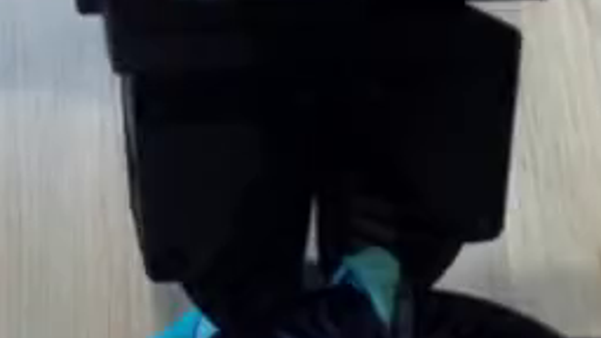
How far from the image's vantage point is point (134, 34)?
172mm

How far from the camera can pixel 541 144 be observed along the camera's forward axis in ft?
1.149

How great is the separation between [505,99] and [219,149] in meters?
0.067

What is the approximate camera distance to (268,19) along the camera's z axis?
0.578ft

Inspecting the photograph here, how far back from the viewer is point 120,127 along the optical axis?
1.070ft

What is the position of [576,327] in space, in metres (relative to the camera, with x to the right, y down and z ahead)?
(0.108, 0.062, 0.324)

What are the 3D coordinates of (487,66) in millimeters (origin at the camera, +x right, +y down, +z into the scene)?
(42, -23, 194)

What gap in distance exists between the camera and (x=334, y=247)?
8.14 inches

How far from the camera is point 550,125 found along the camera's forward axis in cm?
35.4

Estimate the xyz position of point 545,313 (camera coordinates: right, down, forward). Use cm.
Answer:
(9.6, 5.6, 32.5)

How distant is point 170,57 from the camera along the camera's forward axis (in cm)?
17.5

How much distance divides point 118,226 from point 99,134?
0.036 meters

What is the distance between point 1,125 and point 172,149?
0.156 m

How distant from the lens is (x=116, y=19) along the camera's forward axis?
0.170m

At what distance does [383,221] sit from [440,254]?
0.058ft

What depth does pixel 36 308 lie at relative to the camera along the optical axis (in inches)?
11.77
